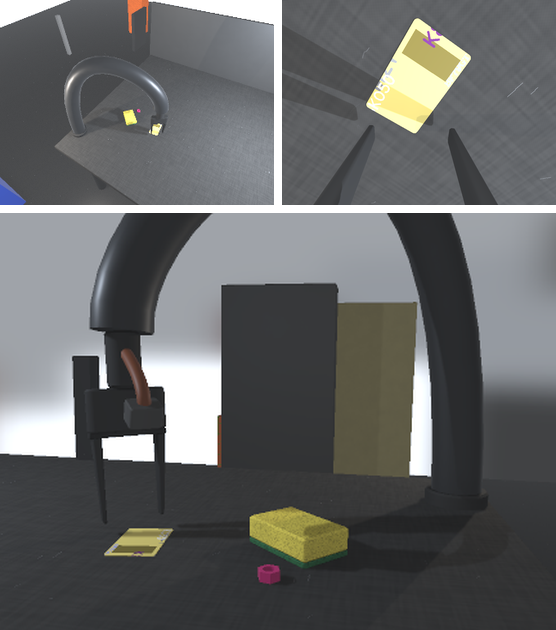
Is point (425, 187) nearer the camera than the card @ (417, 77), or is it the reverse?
the card @ (417, 77)
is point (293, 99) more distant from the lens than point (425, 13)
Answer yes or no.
yes
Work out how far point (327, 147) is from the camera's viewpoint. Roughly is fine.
about 6 inches
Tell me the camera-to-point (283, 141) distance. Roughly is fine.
about 6 inches
